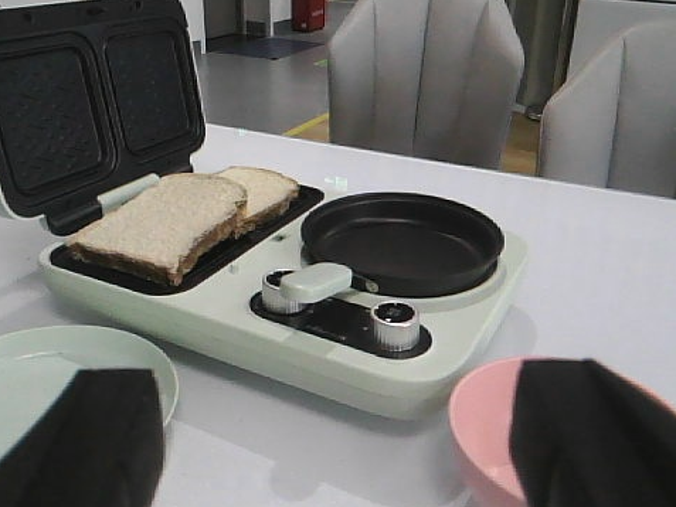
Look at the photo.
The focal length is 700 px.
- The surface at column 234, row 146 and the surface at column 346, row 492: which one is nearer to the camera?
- the surface at column 346, row 492
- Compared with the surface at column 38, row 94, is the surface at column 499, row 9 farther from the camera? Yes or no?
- yes
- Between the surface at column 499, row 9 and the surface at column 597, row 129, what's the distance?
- about 59.0 cm
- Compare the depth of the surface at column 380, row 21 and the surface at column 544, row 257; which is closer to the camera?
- the surface at column 544, row 257
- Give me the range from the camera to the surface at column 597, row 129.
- about 125.9 cm
